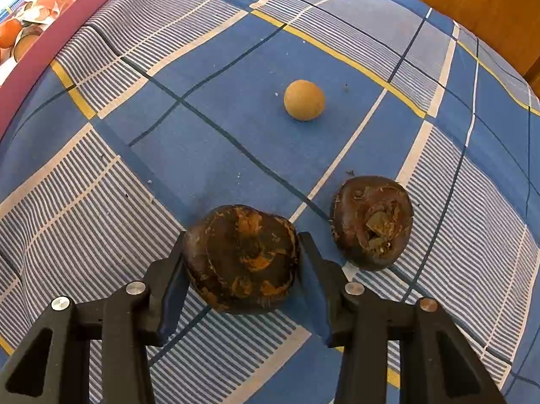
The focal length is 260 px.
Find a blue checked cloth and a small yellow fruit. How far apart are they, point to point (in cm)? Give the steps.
Blue checked cloth: pixel (156, 120), depth ~ 15.2 cm
Small yellow fruit: pixel (305, 101), depth ~ 14.0 cm
Gap across the image ~ 8.8 cm
Depth gap = 15.2 - 14.0 = 1.2 cm
Straight-line distance = sqrt(gap across the image**2 + depth gap**2) = sqrt(8.8**2 + 1.2**2) = 8.9 cm
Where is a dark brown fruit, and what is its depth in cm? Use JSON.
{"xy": [241, 252], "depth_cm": 9.5}
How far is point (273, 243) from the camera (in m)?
0.102
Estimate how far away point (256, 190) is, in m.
0.134
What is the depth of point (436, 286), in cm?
10.7
